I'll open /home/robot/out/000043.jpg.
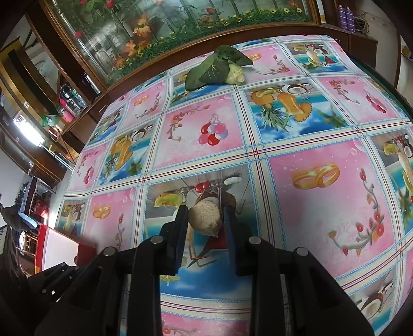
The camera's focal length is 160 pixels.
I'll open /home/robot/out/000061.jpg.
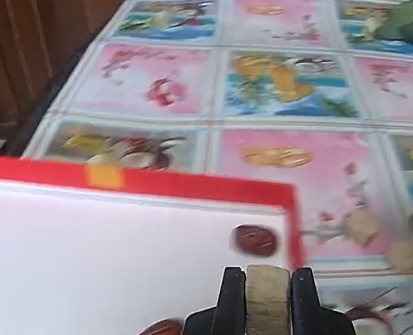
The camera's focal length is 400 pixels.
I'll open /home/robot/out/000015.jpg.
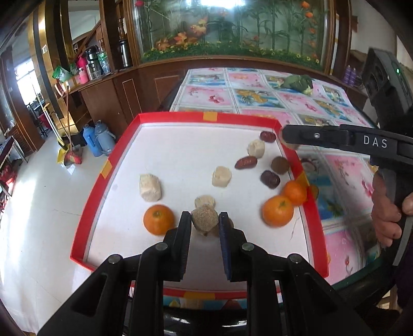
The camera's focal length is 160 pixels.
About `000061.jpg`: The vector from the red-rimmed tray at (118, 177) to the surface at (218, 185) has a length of 0.066 m.
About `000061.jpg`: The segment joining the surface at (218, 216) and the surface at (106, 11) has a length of 1.268 m.
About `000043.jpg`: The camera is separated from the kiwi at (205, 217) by 0.117 m.
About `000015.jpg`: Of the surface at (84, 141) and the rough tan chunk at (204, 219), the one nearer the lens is the rough tan chunk at (204, 219).
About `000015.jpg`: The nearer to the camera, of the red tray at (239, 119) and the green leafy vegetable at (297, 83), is the red tray.
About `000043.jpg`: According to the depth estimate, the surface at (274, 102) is 0.192 m from the camera.
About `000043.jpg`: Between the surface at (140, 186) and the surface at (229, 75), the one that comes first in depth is the surface at (140, 186).
